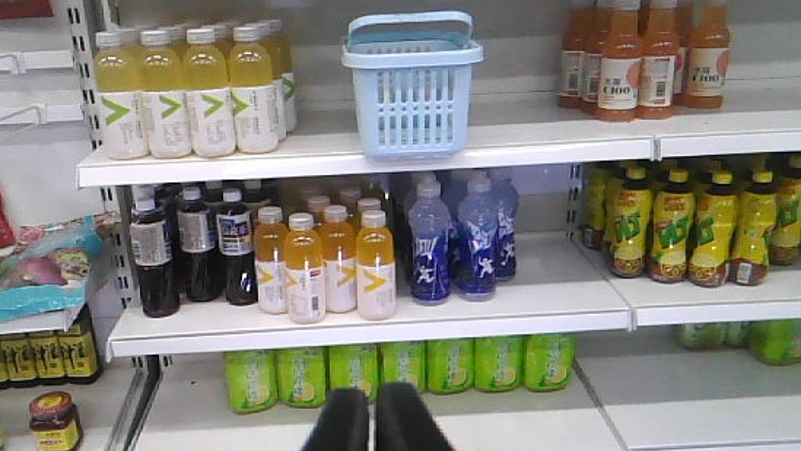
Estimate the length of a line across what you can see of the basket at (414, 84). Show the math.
Physical span ≈ 16.6 cm
Endpoints: (353, 88), (470, 82)
Apparent span = √((470 - 353)² + (88 - 82)²) = 117 px
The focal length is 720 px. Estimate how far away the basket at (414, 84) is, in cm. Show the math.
Distance from the camera = focal length × physical span / apparent span = 720 × 16.6 / 117 = 102.2 cm
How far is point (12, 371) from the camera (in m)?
1.513
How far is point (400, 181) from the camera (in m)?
1.313
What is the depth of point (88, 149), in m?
1.414
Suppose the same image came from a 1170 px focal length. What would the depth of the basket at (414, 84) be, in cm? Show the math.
Distance from the camera = focal length × physical span / apparent span = 1170 × 16.6 / 117 = 166.0 cm
